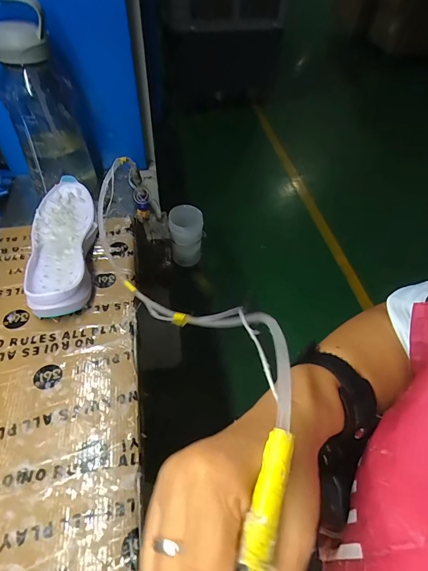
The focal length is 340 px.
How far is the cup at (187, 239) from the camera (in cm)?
77.5
